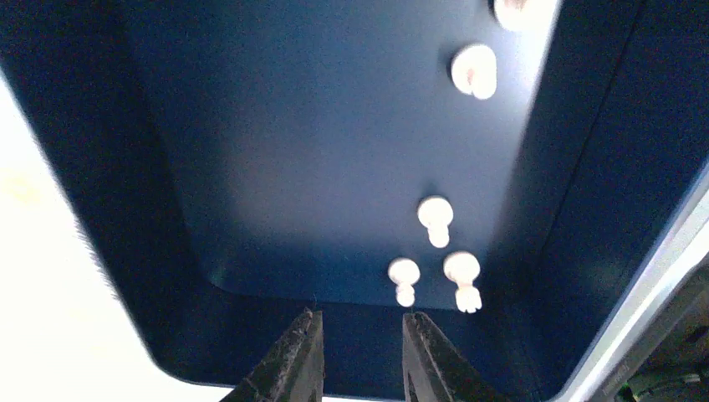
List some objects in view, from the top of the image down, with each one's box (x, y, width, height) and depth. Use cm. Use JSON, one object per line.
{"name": "dark blue tray", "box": [0, 0, 709, 400], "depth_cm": 17.0}
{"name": "white plastic plug", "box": [417, 196, 36, 52], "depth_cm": 16.8}
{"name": "white plastic plug", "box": [444, 251, 38, 62], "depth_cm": 18.4}
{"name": "white plastic plug", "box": [388, 258, 33, 49], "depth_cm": 18.9}

